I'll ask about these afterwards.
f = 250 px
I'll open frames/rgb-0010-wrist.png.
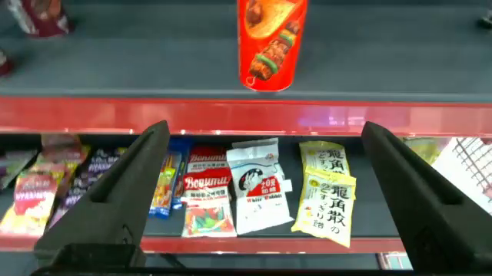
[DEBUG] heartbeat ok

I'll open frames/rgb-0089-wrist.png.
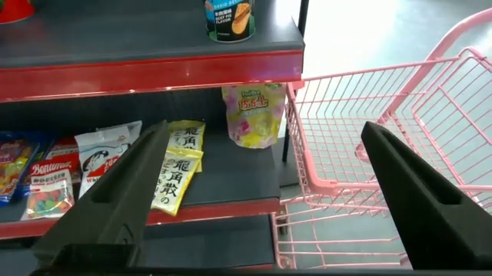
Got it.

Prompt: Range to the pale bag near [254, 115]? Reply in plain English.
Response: Somewhere near 68.8 centimeters.

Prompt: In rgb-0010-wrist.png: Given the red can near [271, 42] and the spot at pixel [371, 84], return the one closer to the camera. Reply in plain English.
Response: The red can near [271, 42].

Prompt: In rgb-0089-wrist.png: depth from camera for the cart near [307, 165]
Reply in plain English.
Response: 45.3 centimeters or so.

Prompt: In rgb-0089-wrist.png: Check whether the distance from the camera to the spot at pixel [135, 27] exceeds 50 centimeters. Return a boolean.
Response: false

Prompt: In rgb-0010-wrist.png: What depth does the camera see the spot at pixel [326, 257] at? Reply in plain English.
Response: 94.4 centimeters from the camera.

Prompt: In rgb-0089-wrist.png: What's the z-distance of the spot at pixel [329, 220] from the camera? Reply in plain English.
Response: Close to 109.3 centimeters.

